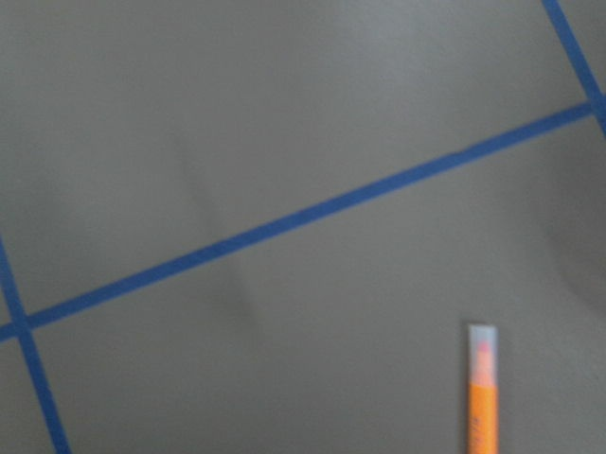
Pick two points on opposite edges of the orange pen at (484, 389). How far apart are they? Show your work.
Real size ~ 1.7 cm
Edge pixels: (469, 389), (497, 389)
Size in the image = 497 - 469 = 28 px
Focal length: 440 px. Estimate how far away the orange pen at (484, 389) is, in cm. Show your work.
Depth = focal length * real size / size in the image = 440 * 1.7 / 28 = 26.7 cm
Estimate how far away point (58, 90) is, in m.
0.28
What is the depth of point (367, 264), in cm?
26.7
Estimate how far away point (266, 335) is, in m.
0.27
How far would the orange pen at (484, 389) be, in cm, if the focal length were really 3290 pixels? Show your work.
Depth = focal length * real size / size in the image = 3290 * 1.7 / 28 = 199.8 cm
